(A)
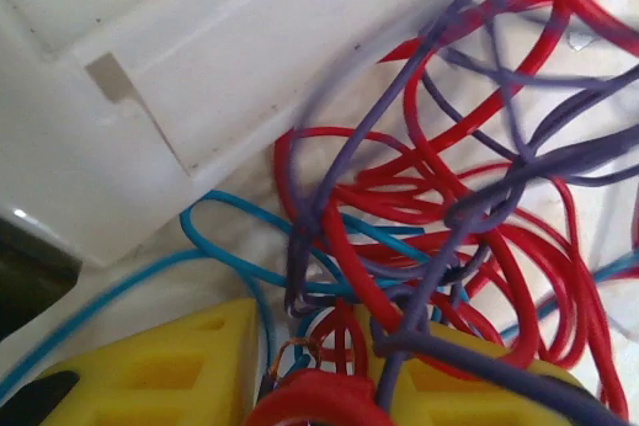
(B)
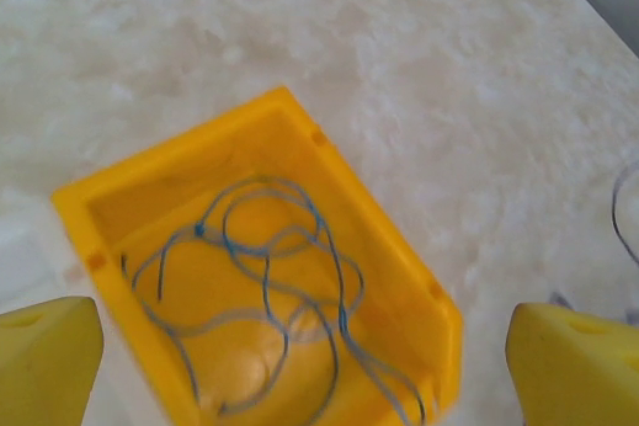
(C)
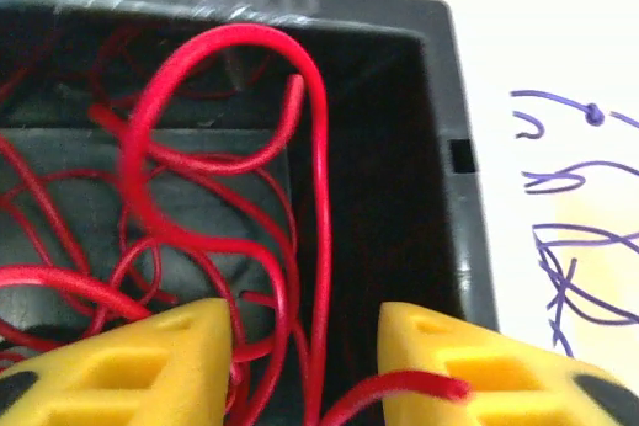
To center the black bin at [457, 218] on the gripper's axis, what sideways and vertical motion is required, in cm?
3.0 right, then 1.8 up

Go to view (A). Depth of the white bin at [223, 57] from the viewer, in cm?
5.1

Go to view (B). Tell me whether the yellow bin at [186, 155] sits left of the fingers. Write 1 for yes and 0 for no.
1

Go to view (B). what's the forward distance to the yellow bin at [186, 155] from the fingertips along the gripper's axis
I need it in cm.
12.8

